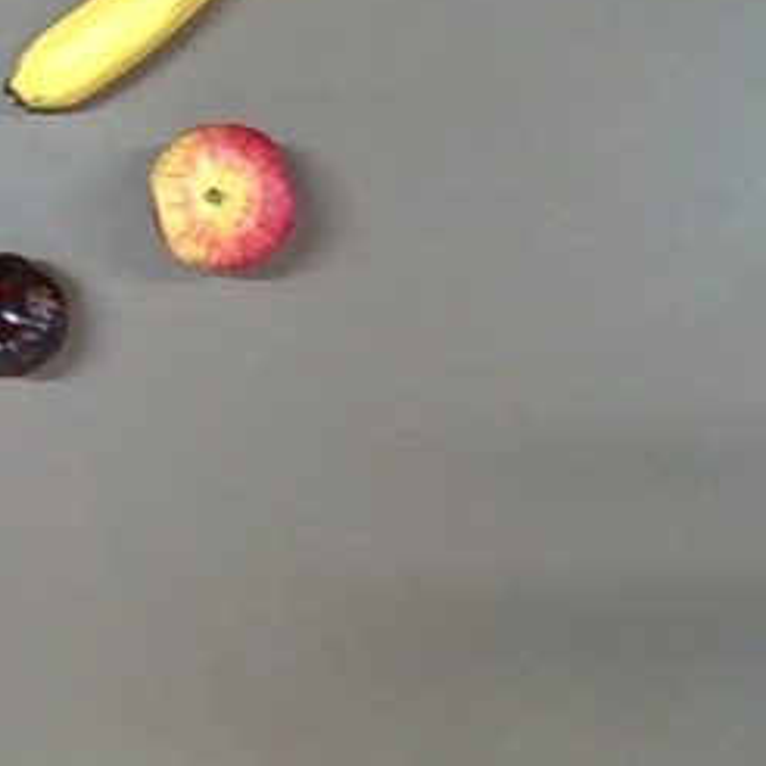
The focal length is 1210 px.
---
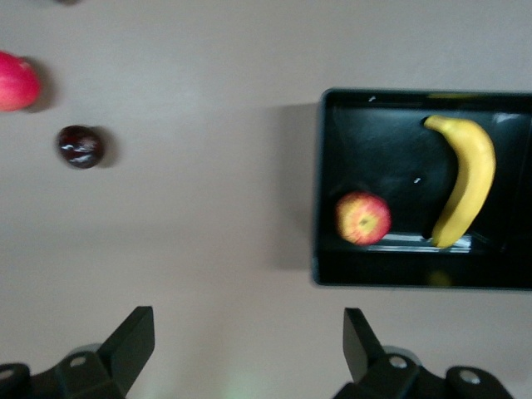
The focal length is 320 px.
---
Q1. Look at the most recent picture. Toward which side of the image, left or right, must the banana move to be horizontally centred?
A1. left

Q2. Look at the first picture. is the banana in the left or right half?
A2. left

